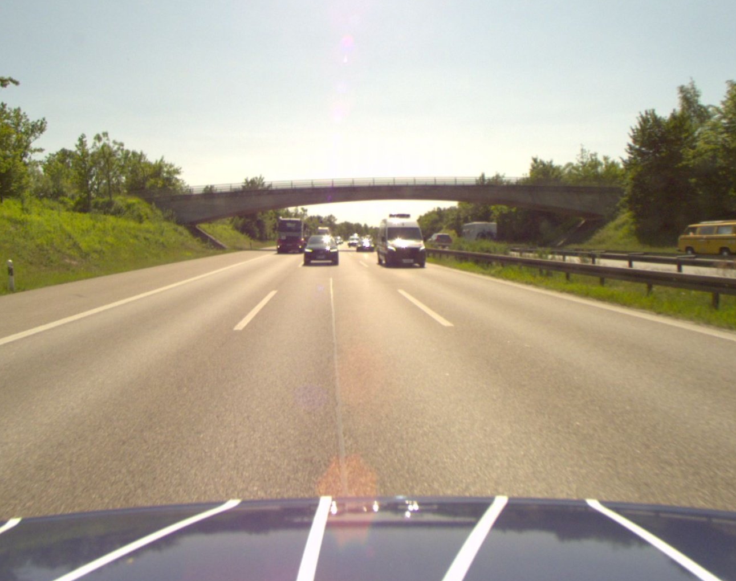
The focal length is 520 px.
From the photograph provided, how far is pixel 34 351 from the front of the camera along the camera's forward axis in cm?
779

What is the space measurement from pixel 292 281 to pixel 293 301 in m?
5.49

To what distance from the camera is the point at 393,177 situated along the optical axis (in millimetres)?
62803

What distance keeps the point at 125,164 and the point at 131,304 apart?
52.6 metres

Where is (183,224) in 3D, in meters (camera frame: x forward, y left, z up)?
(59.07, 22.00, 7.78)

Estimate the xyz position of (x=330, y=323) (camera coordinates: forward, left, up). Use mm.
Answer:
(9901, 763, -599)

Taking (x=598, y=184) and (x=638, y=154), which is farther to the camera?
(x=598, y=184)

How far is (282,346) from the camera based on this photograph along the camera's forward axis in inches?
314

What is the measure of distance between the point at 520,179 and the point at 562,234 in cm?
1232

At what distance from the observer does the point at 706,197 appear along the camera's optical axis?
4418cm

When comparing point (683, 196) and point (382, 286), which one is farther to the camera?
point (683, 196)

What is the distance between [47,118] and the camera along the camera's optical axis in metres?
50.2

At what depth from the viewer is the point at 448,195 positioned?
6329cm

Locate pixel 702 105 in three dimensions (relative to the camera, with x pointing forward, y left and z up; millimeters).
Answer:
(52663, -32645, 18522)

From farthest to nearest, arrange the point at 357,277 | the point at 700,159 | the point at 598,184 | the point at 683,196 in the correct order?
the point at 598,184, the point at 683,196, the point at 700,159, the point at 357,277

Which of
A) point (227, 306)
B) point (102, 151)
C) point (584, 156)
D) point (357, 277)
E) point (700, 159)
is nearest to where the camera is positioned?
point (227, 306)

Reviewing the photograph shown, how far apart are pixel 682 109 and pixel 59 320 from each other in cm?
6053

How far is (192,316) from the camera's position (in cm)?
1097

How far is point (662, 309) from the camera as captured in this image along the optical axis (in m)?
10.7

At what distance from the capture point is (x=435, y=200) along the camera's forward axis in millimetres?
68890

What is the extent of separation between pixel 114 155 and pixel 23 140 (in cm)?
1185

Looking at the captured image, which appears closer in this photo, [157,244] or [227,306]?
[227,306]

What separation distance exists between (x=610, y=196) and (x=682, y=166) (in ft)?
61.1
